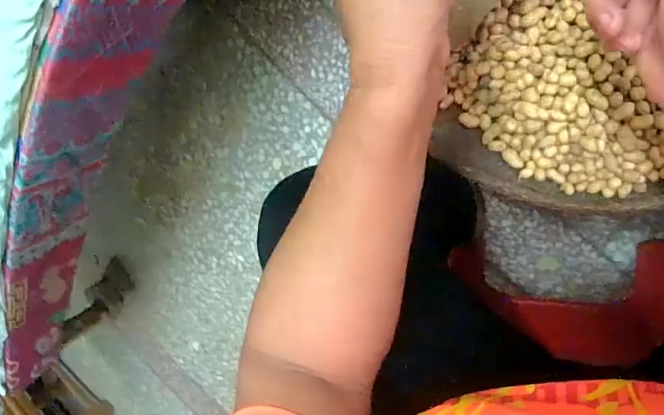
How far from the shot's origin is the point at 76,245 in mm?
747

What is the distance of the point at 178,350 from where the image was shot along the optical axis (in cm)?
115.8

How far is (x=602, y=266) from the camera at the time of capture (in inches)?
27.13

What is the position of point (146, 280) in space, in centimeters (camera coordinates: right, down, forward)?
(-45.6, 18.5, 111.6)

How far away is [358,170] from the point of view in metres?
0.262

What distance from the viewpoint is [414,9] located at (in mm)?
223

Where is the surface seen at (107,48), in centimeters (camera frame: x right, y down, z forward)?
(-27.1, -15.9, 50.2)

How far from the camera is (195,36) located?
2.932 ft

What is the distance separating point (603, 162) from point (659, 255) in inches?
14.00

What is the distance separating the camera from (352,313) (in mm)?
291

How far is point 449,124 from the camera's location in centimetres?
44.7

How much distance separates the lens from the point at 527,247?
29.03 inches

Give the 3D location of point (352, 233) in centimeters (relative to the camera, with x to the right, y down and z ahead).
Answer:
(1.1, 1.4, 27.4)
